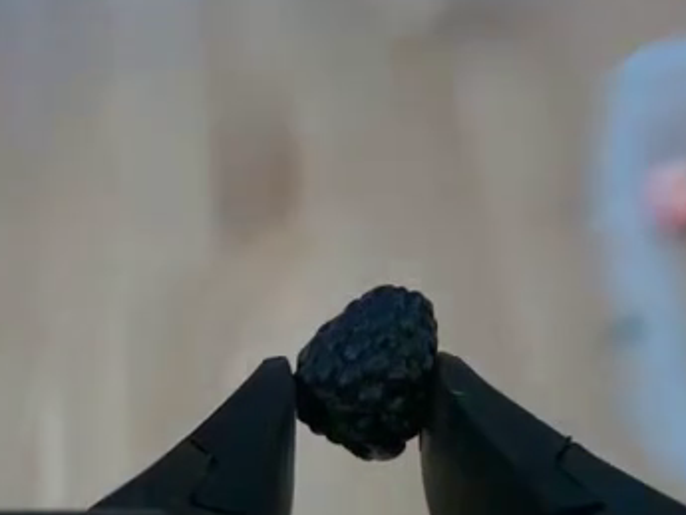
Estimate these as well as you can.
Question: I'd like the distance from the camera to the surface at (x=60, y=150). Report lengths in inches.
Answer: Maybe 14.4 in.

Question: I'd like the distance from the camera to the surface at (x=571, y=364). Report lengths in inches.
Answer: Maybe 12.5 in.

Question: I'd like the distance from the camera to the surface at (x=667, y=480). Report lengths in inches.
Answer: Maybe 11.7 in.

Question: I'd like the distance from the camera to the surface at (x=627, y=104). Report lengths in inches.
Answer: Maybe 14.2 in.

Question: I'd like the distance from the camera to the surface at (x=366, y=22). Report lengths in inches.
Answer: Maybe 15.2 in.

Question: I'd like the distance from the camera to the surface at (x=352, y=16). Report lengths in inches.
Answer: Maybe 15.3 in.

